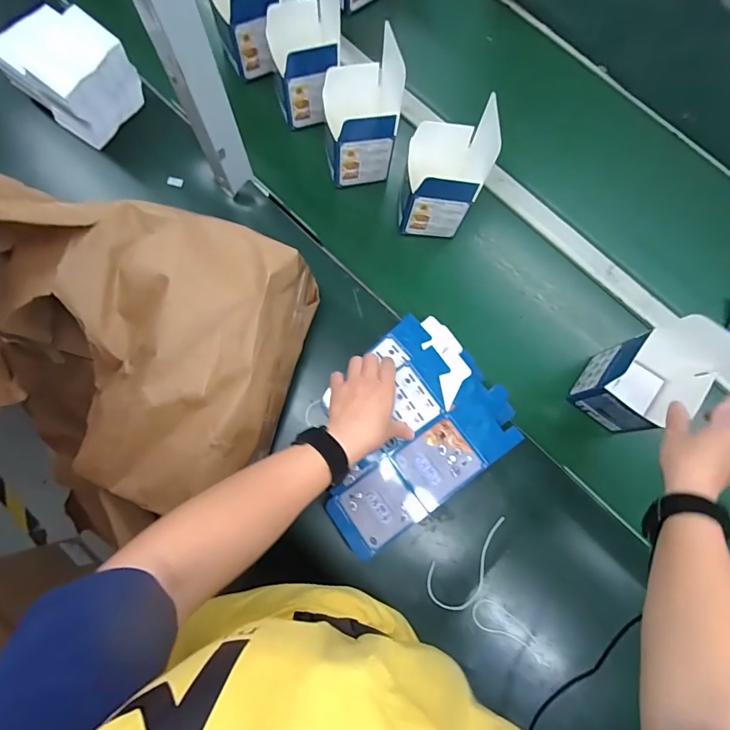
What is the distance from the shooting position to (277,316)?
484 millimetres

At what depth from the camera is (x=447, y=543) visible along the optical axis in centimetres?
53.7

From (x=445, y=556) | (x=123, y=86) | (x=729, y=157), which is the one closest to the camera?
(x=445, y=556)

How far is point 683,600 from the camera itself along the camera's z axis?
34.3 centimetres

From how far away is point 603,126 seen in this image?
68.0 cm

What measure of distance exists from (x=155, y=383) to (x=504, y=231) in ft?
1.67

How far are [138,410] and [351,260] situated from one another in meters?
0.42

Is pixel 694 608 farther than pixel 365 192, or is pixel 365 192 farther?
pixel 365 192

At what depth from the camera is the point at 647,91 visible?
68.0cm

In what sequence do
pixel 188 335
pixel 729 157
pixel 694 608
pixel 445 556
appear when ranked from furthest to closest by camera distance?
pixel 729 157, pixel 445 556, pixel 188 335, pixel 694 608

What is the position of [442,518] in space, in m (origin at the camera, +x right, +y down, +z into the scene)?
(0.099, 0.197, 0.547)

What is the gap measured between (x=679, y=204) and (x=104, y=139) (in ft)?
2.80

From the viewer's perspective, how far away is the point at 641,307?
60.3 centimetres

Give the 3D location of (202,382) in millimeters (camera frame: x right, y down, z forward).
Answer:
(-171, 18, 453)

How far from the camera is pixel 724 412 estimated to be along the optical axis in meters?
0.44

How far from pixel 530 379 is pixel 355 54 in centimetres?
55.6

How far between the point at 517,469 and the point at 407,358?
211mm

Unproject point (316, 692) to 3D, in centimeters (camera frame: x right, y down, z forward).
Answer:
(-2.4, 15.9, 20.8)

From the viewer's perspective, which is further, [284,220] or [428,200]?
[284,220]

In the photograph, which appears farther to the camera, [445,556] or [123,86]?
[123,86]

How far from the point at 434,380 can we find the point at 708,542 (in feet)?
0.97

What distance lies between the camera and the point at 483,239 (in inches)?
24.87

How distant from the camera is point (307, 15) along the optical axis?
579mm
